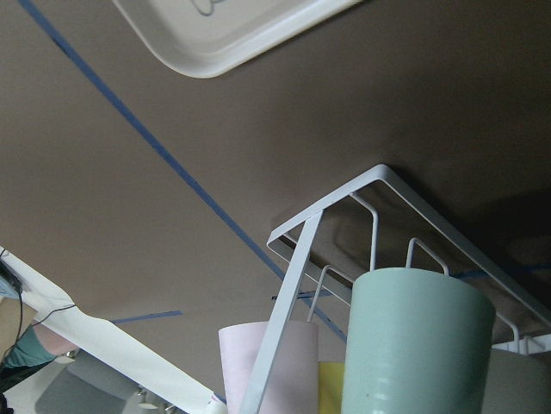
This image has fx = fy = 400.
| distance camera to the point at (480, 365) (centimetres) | 18.4 |
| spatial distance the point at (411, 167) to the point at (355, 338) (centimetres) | 11.7 |
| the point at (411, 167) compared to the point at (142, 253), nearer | point at (411, 167) |
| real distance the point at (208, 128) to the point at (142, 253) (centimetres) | 22.3 |
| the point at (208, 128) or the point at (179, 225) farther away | point at (179, 225) |
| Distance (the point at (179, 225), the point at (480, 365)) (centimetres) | 28.4 |
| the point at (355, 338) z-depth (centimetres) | 20.4 |
